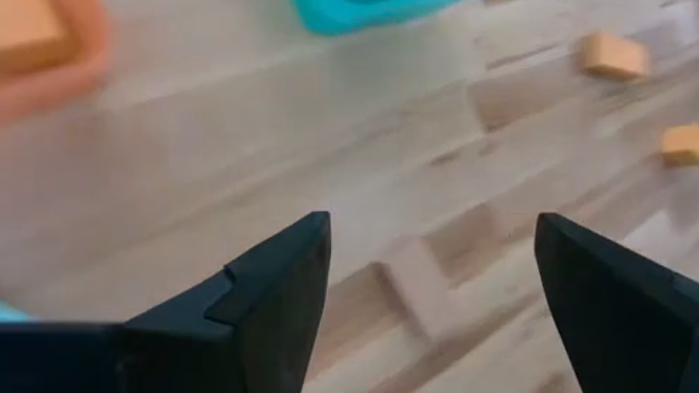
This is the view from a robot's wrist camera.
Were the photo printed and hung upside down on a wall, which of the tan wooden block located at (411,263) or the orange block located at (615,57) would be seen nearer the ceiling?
the tan wooden block
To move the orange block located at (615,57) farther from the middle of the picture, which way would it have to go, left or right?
right
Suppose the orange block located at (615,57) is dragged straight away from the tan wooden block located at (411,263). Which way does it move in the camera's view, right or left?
right
